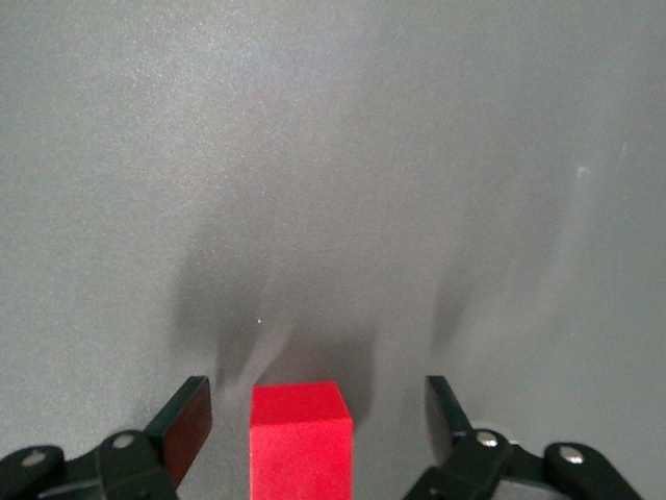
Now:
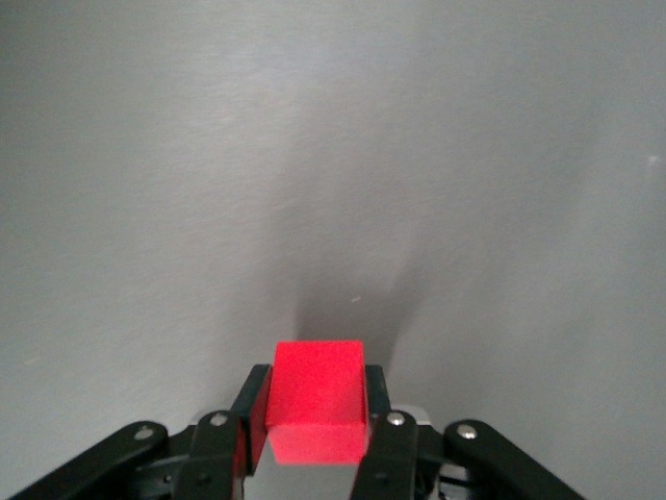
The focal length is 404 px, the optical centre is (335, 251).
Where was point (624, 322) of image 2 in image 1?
[554, 342]
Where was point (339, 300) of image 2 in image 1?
[242, 322]
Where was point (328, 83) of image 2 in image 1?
[230, 71]
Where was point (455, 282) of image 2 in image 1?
[375, 301]
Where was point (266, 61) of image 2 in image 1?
[156, 41]
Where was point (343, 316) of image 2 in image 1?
[247, 340]
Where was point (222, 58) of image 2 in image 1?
[99, 34]
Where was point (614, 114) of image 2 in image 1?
[544, 121]
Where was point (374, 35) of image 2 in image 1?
[284, 19]
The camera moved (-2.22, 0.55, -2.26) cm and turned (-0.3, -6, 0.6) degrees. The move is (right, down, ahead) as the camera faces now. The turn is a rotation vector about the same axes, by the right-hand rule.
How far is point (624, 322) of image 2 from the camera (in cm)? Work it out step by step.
Same point in image 1: (554, 342)
Lens distortion: small
Corrected for the turn = (554, 342) rotated by (0.3, 6, -0.6) degrees = (613, 343)
Disparity in y = 343 - 322 = 21 px
Pixels from centre = 343 - 251 = 92 px
Depth = (focal length · move down - pixels from centre · move ahead) / disparity = (404 · 0.55 - 92 · (-2.26)) / 21 = (222.2 - (-207.92)) / 21 = 430.12 / 21 = 20.5 cm
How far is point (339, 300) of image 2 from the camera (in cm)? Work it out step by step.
Same point in image 1: (242, 322)
Lens distortion: small
Corrected for the turn = (242, 322) rotated by (0.3, 6, -0.6) degrees = (286, 319)
Disparity in x = 286 - 339 = -53 px
Pixels from centre = 286 - 335 = -49 px
Depth = (focal length · move right - pixels from centre · move ahead) / disparity = (404 · (-2.22) - (-49) · (-2.26)) / (-53) = (-896.88 - 110.74) / (-53) = -1007.62 / (-53) = 19.0 cm
